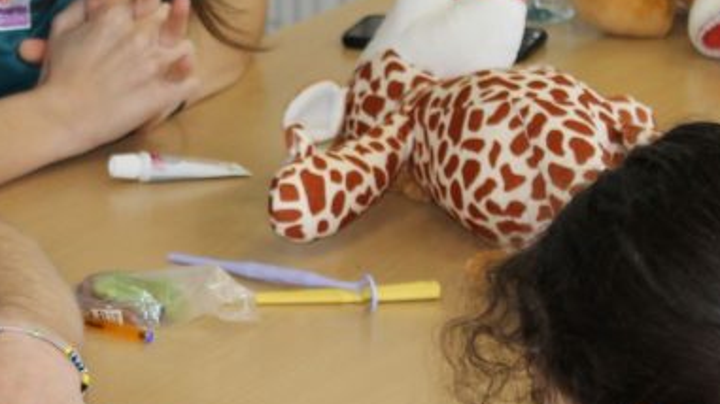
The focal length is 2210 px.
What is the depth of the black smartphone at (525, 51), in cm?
253.0
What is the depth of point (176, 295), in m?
1.82
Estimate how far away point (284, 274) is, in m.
1.87
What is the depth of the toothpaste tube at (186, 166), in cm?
213.9
